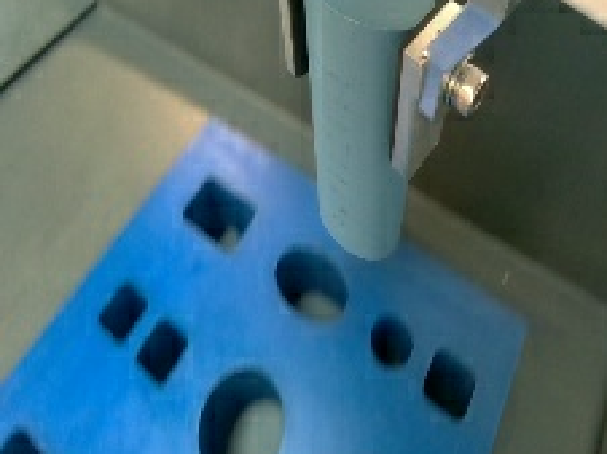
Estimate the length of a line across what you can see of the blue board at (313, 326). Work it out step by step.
Real span ~ 26.5 cm
Endpoints: (52, 326), (522, 326)
Apparent span = 522 - 52 = 470 px
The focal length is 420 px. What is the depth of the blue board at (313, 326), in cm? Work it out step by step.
Distance from the camera = focal length * real span / apparent span = 420 * 26.5 / 470 = 23.7 cm
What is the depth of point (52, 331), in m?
0.239
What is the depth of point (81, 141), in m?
0.374
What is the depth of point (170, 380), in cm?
22.3
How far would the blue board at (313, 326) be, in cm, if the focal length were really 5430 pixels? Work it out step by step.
Distance from the camera = focal length * real span / apparent span = 5430 * 26.5 / 470 = 306.2 cm
